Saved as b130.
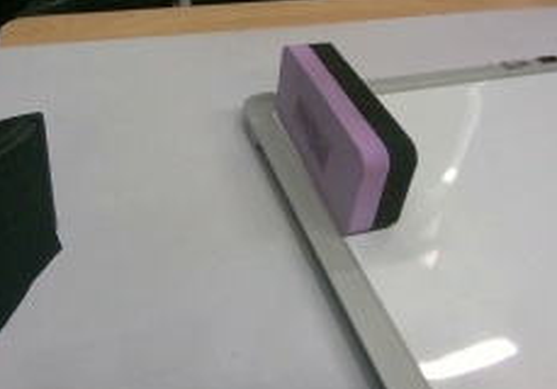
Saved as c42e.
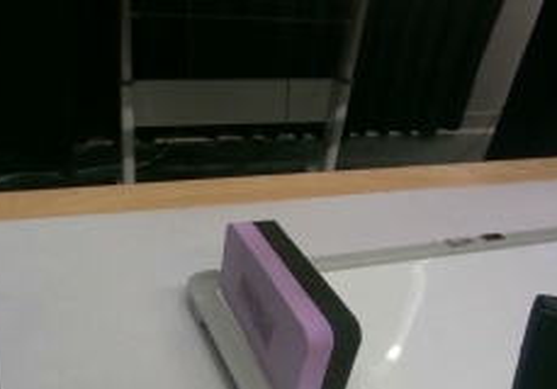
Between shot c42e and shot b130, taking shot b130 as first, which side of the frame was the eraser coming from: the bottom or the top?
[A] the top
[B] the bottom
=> A
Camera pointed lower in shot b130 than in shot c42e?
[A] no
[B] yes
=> B
